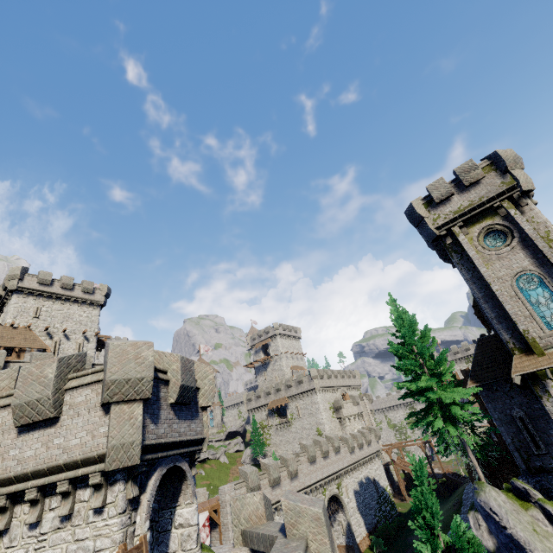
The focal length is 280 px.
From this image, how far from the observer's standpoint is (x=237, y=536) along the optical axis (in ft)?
34.3

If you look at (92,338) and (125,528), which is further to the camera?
(92,338)

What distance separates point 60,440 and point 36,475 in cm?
102

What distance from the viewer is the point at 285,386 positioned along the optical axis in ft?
194

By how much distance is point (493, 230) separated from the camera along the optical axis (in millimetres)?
20109

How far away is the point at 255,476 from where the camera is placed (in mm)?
25750

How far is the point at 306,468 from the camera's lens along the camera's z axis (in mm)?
31641

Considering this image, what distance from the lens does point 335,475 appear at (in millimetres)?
34906

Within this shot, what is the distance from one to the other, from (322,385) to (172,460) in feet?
164

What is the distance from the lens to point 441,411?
698 inches

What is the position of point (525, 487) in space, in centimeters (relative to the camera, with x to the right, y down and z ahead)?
(1354, 1147, 1502)

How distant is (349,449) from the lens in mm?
39188

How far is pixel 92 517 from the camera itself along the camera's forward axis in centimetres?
770

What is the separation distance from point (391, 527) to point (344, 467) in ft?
30.8

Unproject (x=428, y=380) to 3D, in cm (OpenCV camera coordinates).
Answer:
(980, 673, 1788)

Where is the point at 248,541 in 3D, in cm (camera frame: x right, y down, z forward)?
(-102, 964, 1006)

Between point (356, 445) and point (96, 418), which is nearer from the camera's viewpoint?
point (96, 418)

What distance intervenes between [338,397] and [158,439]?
52.9 metres

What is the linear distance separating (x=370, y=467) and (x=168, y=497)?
4182cm

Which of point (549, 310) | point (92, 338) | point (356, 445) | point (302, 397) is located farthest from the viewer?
point (302, 397)

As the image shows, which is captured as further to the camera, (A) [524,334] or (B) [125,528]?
(A) [524,334]

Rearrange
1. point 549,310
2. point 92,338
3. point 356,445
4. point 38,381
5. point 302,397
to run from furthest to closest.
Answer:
point 302,397 > point 356,445 > point 92,338 > point 549,310 > point 38,381

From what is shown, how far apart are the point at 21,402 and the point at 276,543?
29.2 ft
